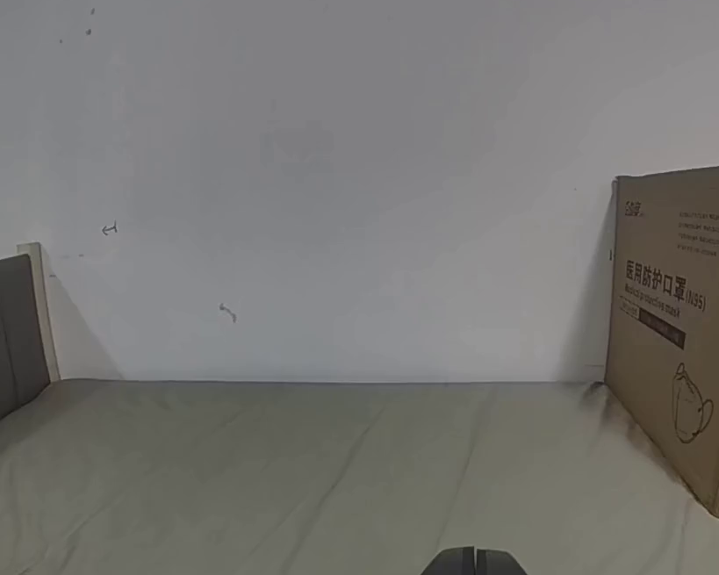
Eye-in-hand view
Along the viewing direction, how far away is point (483, 17)? Tell me briefly.
Approximately 103.0 cm.
If you measured straight from point (189, 10) to point (413, 205) with a ruler, what would you get? Tell me briefly.
It's about 77.2 cm.
What's the depth of point (189, 10) in this frame? Tell me briefly.
Around 113.2 cm.
Give the depth of point (413, 205) relative to the camera. Tell me briefly.
The depth is 112.4 cm.
